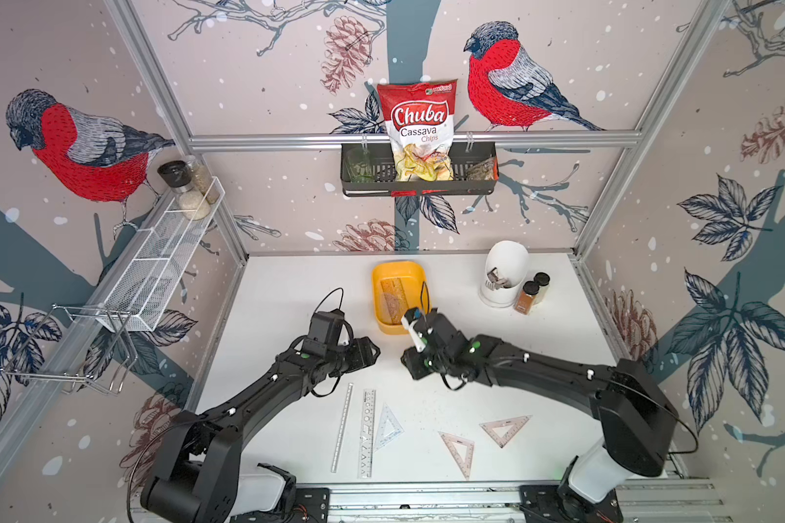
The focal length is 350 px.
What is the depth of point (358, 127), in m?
0.959
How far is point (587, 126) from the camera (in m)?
0.956
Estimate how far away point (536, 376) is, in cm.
53.1
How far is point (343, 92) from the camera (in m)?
0.886
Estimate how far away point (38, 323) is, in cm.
58.1
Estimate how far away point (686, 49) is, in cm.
77.8
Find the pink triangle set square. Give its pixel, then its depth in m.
(465, 463), 0.802 m
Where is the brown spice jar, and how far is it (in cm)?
(524, 304), 103.7 cm
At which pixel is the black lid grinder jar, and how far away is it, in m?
(177, 174), 0.784 m
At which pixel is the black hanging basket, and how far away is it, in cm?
(367, 168), 91.7 cm
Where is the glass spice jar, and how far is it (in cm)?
(200, 174), 86.1 cm
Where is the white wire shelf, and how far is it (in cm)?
(162, 258), 79.0 cm
